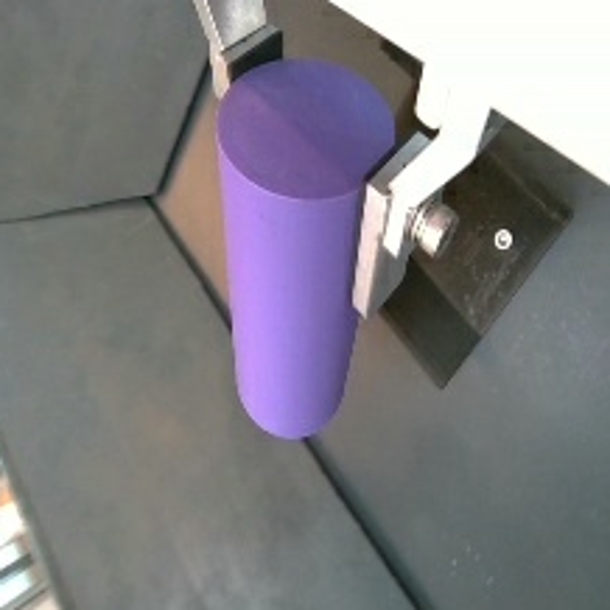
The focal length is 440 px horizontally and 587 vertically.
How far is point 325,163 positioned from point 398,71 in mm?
226

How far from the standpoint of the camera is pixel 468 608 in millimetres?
320

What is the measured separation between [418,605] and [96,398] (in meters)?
0.30

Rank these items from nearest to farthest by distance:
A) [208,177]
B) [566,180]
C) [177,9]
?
[566,180]
[177,9]
[208,177]

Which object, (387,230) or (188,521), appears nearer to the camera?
(387,230)

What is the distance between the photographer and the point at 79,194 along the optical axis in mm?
432

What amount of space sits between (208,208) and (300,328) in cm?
29.3

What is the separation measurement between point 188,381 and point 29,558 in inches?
7.28

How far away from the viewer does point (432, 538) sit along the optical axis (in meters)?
0.33

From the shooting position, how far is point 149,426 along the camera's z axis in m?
0.37

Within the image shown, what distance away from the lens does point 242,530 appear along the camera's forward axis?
13.55 inches

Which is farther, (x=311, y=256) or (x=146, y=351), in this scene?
(x=146, y=351)

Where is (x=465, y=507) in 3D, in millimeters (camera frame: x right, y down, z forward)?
(115, 109, 314)

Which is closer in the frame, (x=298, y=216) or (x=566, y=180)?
(x=298, y=216)

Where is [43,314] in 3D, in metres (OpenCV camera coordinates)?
(-0.246, 0.007, 0.401)

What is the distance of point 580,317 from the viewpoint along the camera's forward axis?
0.27 metres

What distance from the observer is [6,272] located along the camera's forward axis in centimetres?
41.4

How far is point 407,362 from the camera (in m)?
0.33

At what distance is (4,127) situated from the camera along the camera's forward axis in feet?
1.30

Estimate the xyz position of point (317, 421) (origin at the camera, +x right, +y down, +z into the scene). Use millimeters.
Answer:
(5, 36, 178)

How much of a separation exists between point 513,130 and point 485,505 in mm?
190

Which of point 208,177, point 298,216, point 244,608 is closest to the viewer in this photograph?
point 298,216

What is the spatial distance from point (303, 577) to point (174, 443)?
5.24 inches
